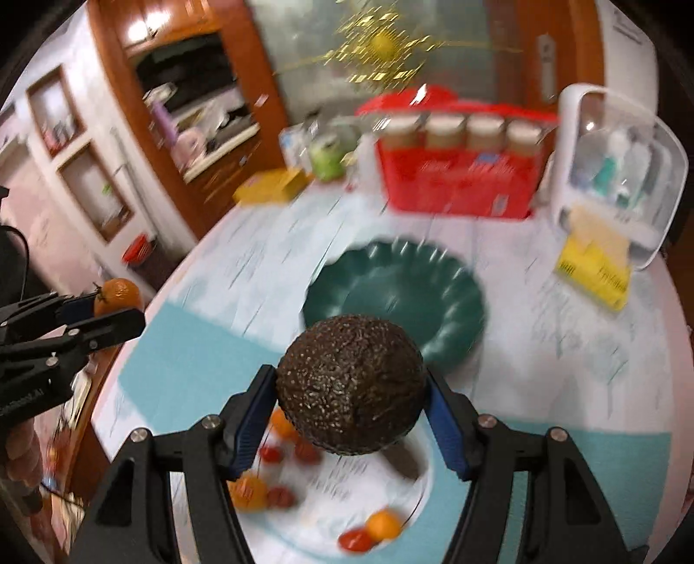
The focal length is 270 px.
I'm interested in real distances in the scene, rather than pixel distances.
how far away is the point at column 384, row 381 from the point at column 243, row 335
About 35.7 cm.
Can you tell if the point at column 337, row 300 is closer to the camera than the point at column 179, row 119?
yes
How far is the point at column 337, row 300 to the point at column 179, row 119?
Around 199.4 cm.
